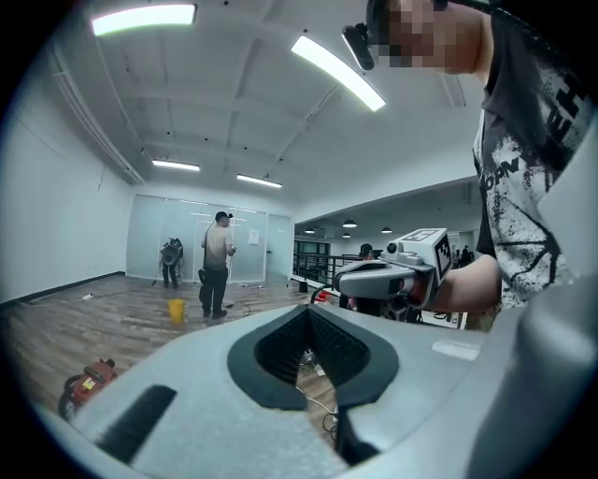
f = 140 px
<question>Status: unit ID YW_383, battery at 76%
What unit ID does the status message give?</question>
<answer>YW_383</answer>
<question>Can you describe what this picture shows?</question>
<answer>A fisheye view from a gripper shows a large white room with a wood-look floor, a person in a patterned black-and-white shirt holding a device close by, and other people further back.</answer>
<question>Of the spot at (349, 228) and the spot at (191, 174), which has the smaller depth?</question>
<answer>the spot at (191, 174)</answer>
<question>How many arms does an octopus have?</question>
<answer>An octopus has eight arms.</answer>
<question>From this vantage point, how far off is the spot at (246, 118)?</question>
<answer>252 cm</answer>
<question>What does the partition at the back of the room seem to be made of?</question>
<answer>Frosted glass</answer>
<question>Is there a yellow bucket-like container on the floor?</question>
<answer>Yes, a yellow bucket-like container is on the floor.</answer>
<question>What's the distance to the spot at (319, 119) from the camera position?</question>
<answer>254 cm</answer>
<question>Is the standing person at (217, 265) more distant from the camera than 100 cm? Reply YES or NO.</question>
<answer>YES</answer>
